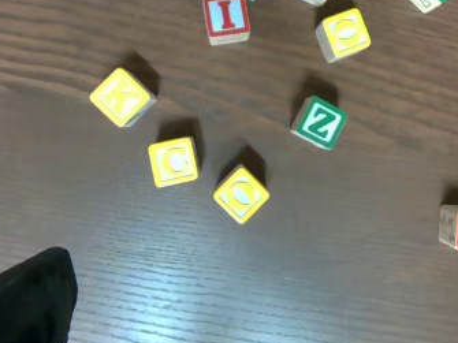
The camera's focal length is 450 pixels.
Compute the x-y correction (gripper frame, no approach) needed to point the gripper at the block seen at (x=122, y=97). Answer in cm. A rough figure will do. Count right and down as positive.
(-11, 5)
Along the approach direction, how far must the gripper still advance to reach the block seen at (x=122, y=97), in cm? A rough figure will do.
21
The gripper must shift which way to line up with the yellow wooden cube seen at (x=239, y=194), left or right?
left
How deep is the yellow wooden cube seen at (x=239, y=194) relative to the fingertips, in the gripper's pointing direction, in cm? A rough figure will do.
19
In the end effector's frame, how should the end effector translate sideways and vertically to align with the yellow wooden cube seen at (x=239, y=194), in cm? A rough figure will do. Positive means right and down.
(-3, 11)
